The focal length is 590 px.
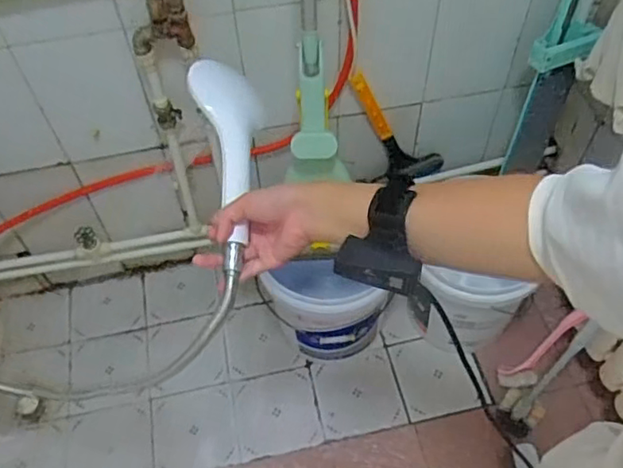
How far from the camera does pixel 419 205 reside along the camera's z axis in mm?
492

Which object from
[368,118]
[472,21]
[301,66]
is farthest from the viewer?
[368,118]

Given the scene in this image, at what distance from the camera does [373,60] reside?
1181mm

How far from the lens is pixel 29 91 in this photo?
1.070 meters

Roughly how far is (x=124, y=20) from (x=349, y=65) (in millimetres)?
431

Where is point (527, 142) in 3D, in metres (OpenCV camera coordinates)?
(0.514, -0.219, 1.404)

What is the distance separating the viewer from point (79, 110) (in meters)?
1.120

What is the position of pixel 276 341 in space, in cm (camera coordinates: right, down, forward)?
(-8.5, 26.4, 145.5)

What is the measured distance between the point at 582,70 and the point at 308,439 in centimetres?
95.6

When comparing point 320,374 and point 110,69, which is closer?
point 110,69

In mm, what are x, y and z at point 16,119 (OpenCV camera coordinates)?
(-559, -216, 1116)

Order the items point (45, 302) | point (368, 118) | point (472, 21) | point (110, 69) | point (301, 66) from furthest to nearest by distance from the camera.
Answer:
point (45, 302) > point (368, 118) > point (472, 21) > point (110, 69) > point (301, 66)

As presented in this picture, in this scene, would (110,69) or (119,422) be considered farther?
(119,422)

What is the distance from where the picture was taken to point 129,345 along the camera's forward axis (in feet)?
4.810

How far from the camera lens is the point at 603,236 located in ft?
1.133

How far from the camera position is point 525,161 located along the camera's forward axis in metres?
1.501

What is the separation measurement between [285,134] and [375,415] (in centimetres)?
67.1

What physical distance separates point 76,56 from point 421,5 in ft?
2.067

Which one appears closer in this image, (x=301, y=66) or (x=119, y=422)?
(x=301, y=66)

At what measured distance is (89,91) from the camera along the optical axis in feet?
3.558

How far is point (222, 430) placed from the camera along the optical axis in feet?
4.438

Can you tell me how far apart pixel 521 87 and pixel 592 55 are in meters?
0.242

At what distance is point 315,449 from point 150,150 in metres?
0.737
